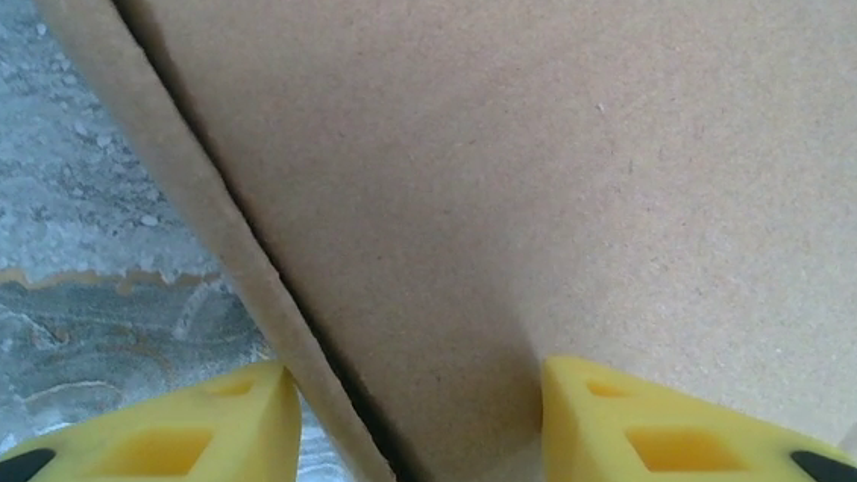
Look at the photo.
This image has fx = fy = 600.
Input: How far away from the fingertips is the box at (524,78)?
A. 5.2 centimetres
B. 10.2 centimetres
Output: A. 5.2 centimetres
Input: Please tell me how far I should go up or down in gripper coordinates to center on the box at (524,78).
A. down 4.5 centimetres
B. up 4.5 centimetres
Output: B. up 4.5 centimetres
